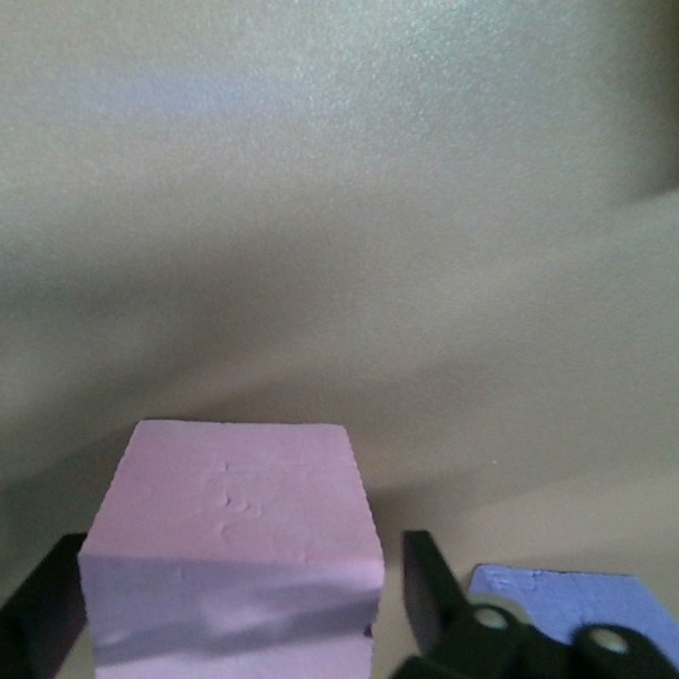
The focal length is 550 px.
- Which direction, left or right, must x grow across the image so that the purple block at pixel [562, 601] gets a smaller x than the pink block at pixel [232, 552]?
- Left
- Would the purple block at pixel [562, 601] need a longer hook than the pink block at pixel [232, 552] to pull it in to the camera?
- Yes
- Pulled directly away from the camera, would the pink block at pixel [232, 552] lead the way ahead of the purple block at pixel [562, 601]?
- No
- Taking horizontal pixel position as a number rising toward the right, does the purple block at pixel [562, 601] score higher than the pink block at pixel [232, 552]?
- Yes
